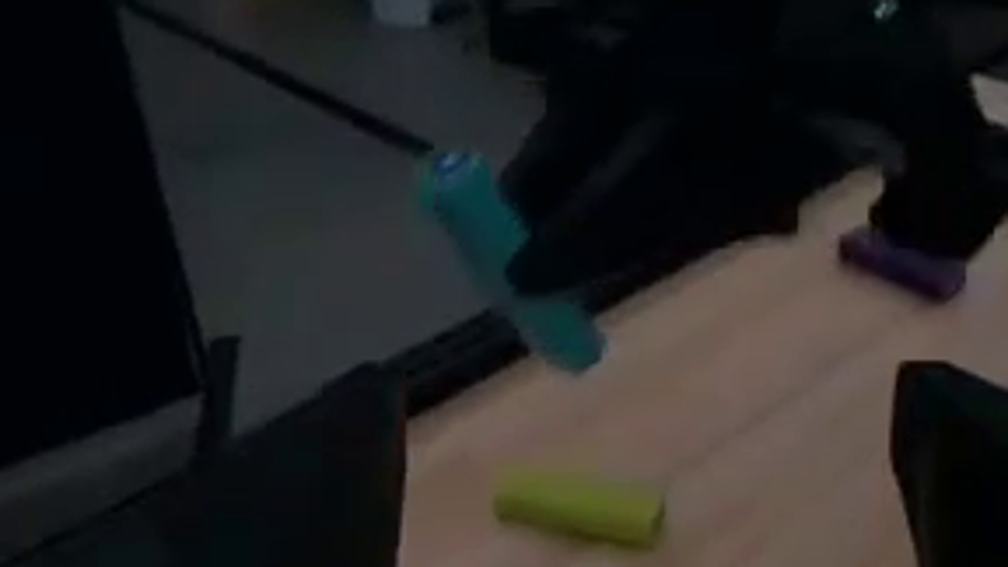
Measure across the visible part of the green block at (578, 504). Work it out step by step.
Real size ~ 7.9 cm
Endpoints: (499, 489), (664, 522)
Apparent size = sqrt((664 - 499)**2 + (522 - 489)**2) = 168 px
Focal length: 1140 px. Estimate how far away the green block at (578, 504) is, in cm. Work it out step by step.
Depth = focal length * real size / apparent size = 1140 * 7.9 / 168 = 53.6 cm
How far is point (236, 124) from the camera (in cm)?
304.8
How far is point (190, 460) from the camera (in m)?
1.859
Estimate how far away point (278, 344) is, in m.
2.142
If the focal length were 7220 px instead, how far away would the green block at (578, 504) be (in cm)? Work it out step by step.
Depth = focal length * real size / apparent size = 7220 * 7.9 / 168 = 339.5 cm
